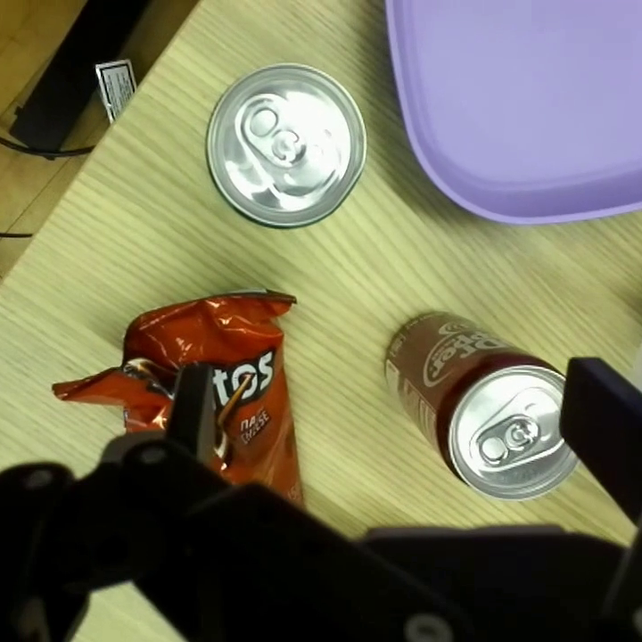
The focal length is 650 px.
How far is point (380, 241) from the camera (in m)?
0.334
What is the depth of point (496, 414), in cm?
24.4
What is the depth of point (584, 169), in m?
0.331
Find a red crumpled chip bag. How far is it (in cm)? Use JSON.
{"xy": [260, 437], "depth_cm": 30.8}
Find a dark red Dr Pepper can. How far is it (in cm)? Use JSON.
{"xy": [443, 365], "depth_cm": 26.7}
